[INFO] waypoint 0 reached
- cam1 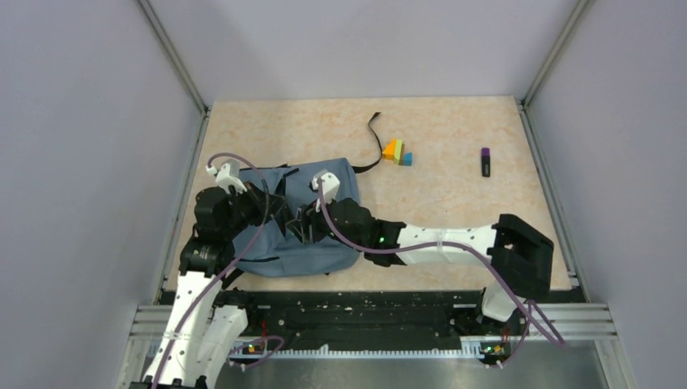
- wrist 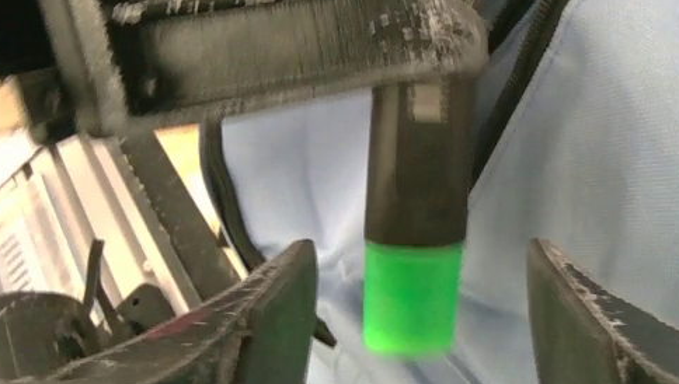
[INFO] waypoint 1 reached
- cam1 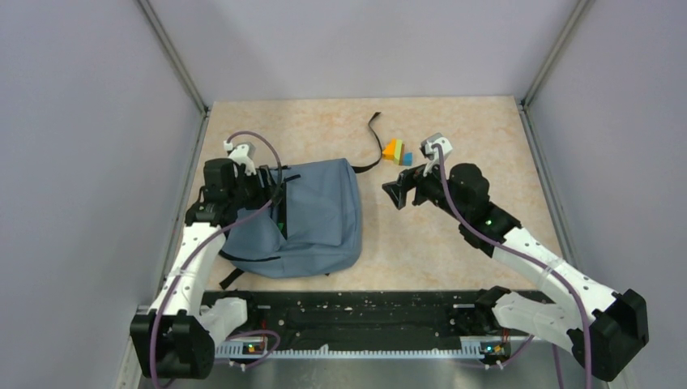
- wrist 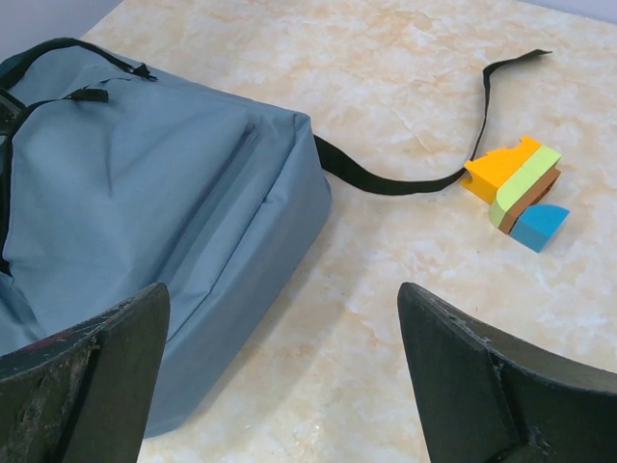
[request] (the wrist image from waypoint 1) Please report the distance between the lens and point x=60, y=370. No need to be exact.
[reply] The depth is 8 centimeters.
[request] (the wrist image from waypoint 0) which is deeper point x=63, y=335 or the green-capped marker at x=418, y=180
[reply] Point x=63, y=335, it's more distant.
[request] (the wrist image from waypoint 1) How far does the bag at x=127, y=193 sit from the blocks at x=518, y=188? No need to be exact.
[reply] approx 32 centimeters
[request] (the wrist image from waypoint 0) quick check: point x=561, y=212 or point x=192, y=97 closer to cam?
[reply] Pretty sure it's point x=192, y=97.
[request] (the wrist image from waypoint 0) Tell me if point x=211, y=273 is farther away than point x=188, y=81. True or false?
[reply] True
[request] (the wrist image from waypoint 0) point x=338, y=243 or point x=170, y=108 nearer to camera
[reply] Going with point x=170, y=108.
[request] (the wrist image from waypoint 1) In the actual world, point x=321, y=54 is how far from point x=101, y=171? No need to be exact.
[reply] Somewhere around 35 centimeters.
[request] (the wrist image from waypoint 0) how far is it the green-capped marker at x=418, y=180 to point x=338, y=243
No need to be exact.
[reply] About 14 centimeters apart.
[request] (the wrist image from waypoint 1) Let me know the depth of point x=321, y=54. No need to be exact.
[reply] Roughly 53 centimeters.
